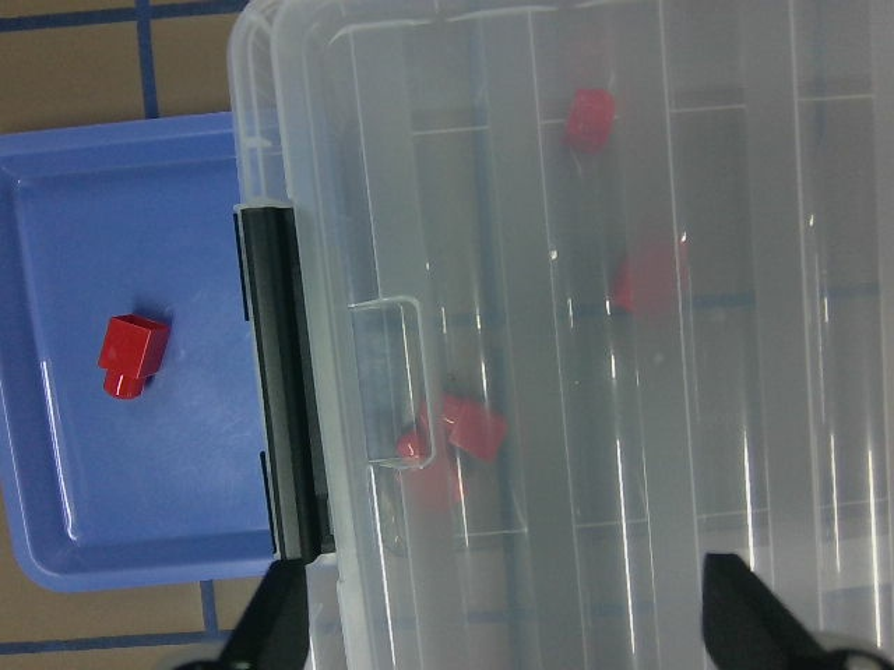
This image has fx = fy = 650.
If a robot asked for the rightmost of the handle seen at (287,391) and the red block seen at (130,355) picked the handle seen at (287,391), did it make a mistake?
No
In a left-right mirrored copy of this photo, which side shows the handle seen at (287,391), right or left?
Right
